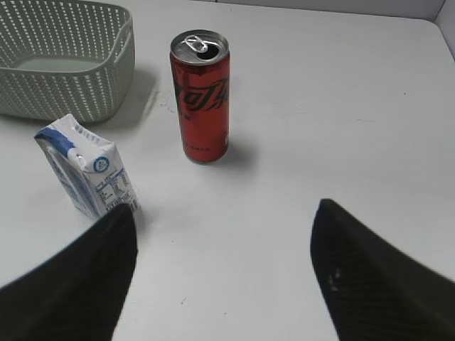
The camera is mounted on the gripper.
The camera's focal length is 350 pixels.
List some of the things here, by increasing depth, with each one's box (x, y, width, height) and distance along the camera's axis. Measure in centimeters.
white blue carton: [35, 114, 104, 106], 27.3 cm
red soda can: [170, 30, 60, 132], 30.1 cm
gray plastic basket: [0, 0, 135, 122], 52.5 cm

